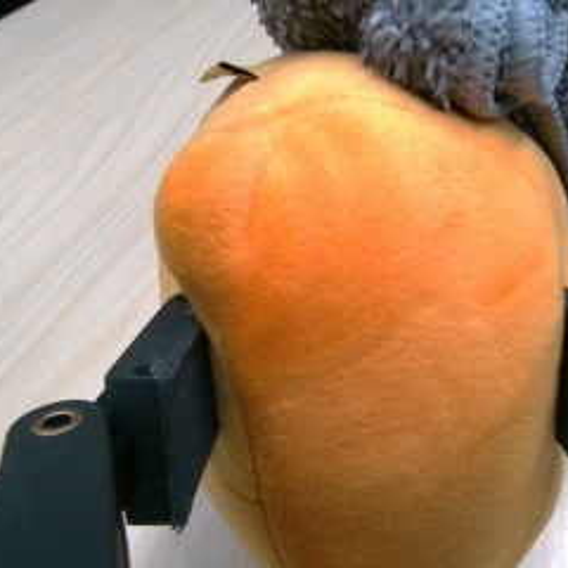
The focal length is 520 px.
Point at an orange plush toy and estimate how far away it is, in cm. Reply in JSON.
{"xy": [365, 235], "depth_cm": 7.2}
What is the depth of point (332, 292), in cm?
7.2
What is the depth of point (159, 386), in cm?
6.6
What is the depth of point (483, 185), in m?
0.08
